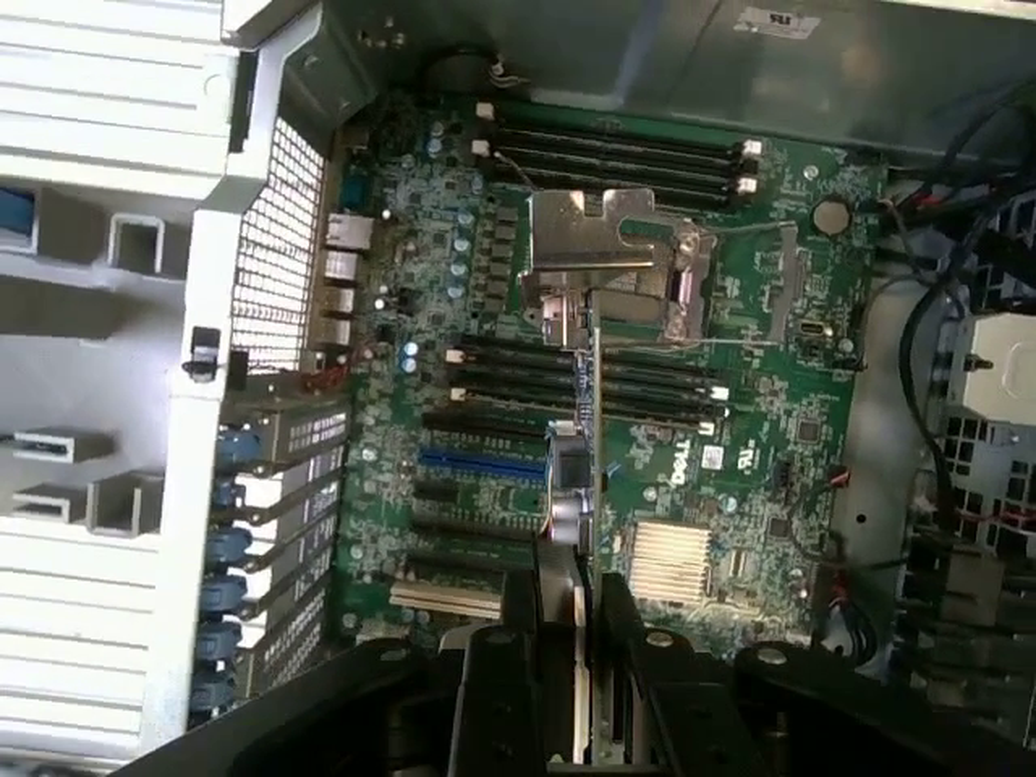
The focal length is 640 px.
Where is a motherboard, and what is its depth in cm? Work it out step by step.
Pixel: (724, 408)
Edges: (350, 362), (847, 414)
Span in the image = √((847 − 350)² + (414 − 362)²) = 500 px
True span ≈ 28.6 cm
Depth = focal length × true span / span in the image = 640 × 28.6 / 500 = 36.6 cm
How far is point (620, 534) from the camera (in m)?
0.369
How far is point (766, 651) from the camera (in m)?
0.103
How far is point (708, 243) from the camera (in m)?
0.346
